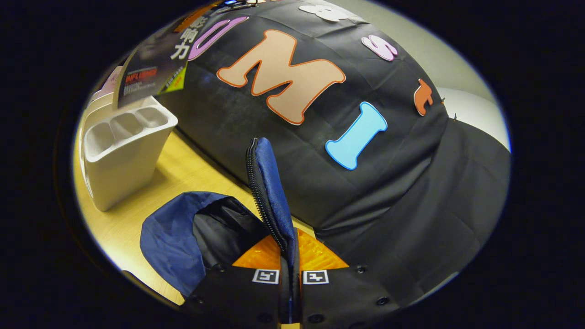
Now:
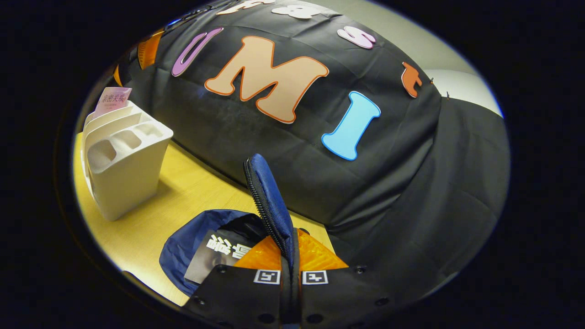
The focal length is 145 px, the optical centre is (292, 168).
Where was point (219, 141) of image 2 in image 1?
[221, 133]
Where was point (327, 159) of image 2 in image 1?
[327, 166]
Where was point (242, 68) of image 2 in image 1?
[259, 62]
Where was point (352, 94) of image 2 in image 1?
[363, 104]
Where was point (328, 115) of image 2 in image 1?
[336, 122]
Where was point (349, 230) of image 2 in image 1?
[336, 235]
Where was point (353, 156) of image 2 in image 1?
[353, 166]
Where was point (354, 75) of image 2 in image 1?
[369, 86]
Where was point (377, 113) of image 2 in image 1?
[384, 127]
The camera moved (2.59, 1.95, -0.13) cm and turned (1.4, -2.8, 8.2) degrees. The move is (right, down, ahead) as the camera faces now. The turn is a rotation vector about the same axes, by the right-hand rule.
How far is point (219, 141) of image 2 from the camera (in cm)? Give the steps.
Match in image 1: (221, 133)
Lens distortion: too large to triangulate
Estimated depth ≈ 51.3 cm
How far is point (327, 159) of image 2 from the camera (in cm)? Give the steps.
Match in image 1: (327, 166)
Lens distortion: small
Without the rotation = (327, 166) rotated by (-1.4, 2.8, -8.2) degrees = (334, 164)
Disparity in x = 334 - 327 = 7 px, too small to triangulate
Estimated depth ≈ 55.0 cm
